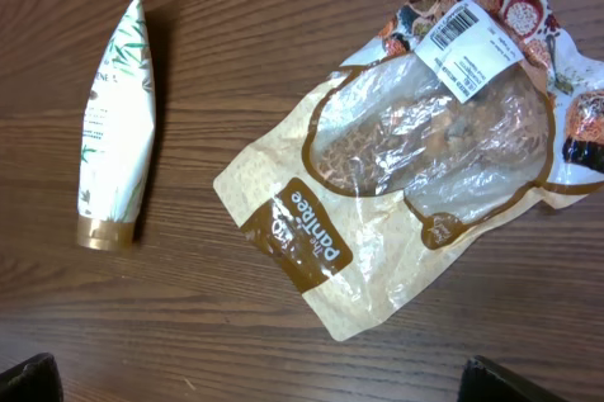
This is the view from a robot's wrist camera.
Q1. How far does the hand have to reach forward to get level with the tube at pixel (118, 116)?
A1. Approx. 271 mm.

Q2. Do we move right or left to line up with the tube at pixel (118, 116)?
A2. Left, I think.

